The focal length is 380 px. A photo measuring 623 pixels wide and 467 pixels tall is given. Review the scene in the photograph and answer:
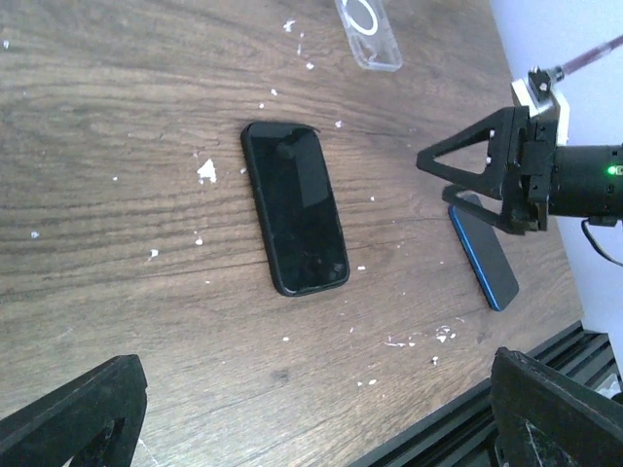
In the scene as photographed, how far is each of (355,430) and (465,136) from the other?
10.24 inches

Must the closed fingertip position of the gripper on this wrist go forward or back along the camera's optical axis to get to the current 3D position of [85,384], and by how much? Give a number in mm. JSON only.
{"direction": "back", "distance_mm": 21}

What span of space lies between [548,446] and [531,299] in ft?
1.760

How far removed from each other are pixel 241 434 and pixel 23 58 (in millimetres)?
290

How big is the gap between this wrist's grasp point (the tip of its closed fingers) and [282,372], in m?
0.216

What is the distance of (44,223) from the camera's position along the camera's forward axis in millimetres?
230

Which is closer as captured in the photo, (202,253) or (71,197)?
(71,197)

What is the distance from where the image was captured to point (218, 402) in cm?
26.4

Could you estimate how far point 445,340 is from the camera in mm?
416

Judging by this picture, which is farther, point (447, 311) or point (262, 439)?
point (447, 311)

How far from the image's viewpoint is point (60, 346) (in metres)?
0.220

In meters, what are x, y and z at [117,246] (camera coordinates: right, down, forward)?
(-0.131, 0.006, 0.250)

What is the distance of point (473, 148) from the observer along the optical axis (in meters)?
0.547

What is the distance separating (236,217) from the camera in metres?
0.305

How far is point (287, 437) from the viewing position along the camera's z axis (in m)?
0.287

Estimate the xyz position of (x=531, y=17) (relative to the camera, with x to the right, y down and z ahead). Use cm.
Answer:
(40.4, -41.1, 70.7)

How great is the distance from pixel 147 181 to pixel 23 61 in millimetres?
104

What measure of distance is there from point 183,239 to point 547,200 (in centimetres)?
26.6

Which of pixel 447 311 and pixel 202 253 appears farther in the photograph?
pixel 447 311

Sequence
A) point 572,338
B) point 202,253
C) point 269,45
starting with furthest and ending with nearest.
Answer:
point 572,338
point 269,45
point 202,253

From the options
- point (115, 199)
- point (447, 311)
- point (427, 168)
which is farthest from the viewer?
point (447, 311)

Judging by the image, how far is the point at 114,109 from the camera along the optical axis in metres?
0.269

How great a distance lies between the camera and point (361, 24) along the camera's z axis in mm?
461

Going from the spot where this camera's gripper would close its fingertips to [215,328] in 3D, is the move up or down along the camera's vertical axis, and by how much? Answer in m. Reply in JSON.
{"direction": "down", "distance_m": 0.031}

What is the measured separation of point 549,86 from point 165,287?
0.339 metres

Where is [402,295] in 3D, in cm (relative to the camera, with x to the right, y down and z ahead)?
(9.0, 6.0, 39.3)

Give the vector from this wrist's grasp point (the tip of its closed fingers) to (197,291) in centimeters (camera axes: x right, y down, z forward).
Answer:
(-8.6, 0.4, 17.8)
